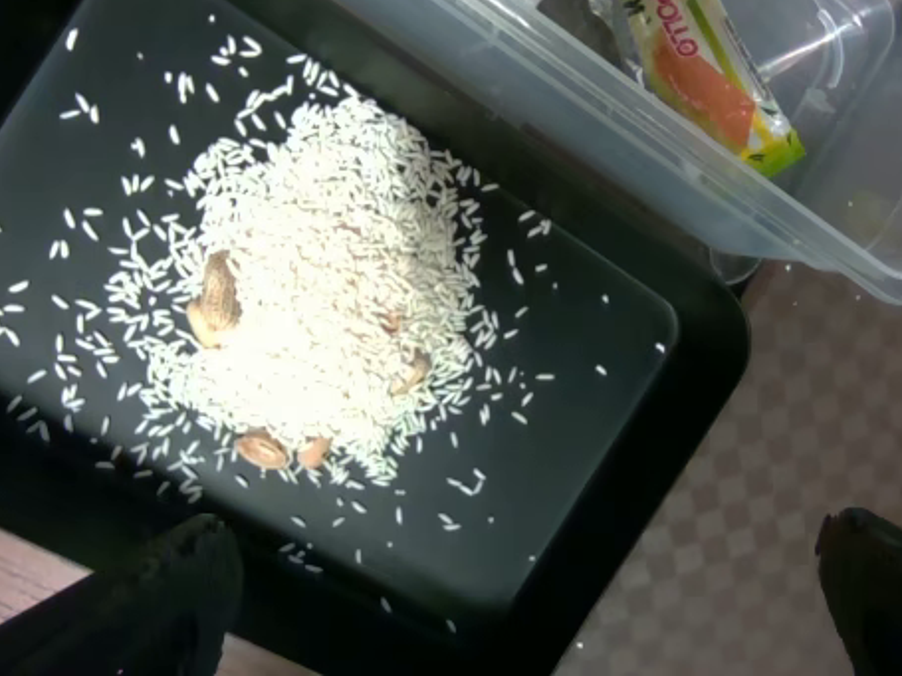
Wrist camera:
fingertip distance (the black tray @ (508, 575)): 18.6 centimetres.
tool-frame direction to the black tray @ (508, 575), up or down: Down.
